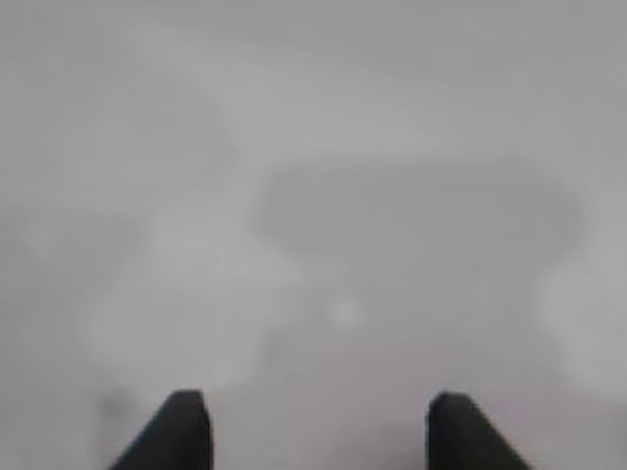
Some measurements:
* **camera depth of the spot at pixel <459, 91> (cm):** 23
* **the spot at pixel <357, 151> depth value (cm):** 23
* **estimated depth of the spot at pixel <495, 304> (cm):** 23
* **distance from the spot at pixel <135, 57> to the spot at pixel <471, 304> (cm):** 10
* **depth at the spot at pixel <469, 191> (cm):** 23
